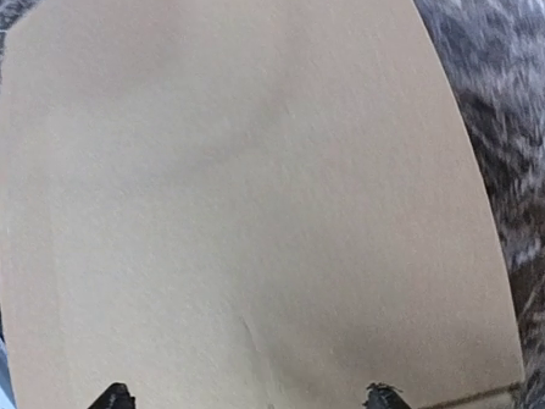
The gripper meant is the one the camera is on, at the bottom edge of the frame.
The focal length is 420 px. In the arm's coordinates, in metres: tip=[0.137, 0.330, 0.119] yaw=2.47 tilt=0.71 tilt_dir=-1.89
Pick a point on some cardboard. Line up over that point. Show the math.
Cardboard: at (243, 225)
Spot straight below the gripper: (290, 370)
Error right in the picture ≈ -0.017 m
Error up in the picture ≈ 0.053 m
Picture right, in the arm's axes = (cos(yaw), sin(yaw)) = (cos(2.47), sin(2.47)) = (-0.783, 0.622)
Picture up, in the arm's axes = (-sin(yaw), cos(yaw)) = (-0.622, -0.783)
Move = error right × picture right + error up × picture up = -0.017 × (-0.783, 0.622) + 0.053 × (-0.622, -0.783) = (-0.020, -0.052) m
New position = tip + move = (0.137, 0.330) + (-0.020, -0.052) = (0.117, 0.278) m
Distance to move = √((-0.020)² + (-0.052)²) = 0.056 m
Lined up already (within 0.02 m)? 0.056 ≥ 0.02, so no
